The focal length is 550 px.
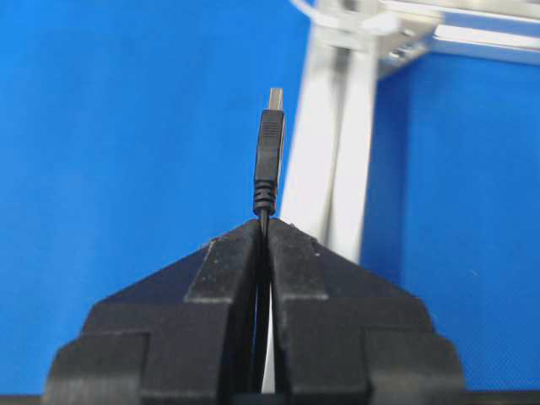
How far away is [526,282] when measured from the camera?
213mm

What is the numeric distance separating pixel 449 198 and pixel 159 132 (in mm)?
127

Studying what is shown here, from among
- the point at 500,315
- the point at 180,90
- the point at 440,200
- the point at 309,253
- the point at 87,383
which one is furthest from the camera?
the point at 180,90

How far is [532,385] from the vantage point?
198mm

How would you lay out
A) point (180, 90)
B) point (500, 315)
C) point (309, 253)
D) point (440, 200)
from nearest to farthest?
point (309, 253) < point (500, 315) < point (440, 200) < point (180, 90)

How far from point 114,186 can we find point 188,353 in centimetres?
16.3

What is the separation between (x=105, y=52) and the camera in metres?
0.259

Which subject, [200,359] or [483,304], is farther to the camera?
[483,304]

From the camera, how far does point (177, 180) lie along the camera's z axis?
0.231 metres

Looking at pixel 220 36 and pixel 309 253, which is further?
pixel 220 36

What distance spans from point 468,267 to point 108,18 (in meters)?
0.201

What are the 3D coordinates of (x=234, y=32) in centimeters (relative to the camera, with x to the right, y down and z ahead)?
(-1.5, -8.5, 26.4)

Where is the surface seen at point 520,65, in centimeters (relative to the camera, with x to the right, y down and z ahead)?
(11.8, -6.8, 25.6)

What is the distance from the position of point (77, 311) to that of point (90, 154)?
6.8 cm

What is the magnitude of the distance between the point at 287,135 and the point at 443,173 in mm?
69

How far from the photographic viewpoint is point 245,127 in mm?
241

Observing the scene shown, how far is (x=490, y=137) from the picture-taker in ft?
0.789

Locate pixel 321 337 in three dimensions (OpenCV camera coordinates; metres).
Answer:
(0.008, 0.019, 0.081)

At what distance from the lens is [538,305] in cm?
21.0

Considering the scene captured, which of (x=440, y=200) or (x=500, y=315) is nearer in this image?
(x=500, y=315)

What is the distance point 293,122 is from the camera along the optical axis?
244mm

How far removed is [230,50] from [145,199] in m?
0.085

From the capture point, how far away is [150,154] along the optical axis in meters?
0.236
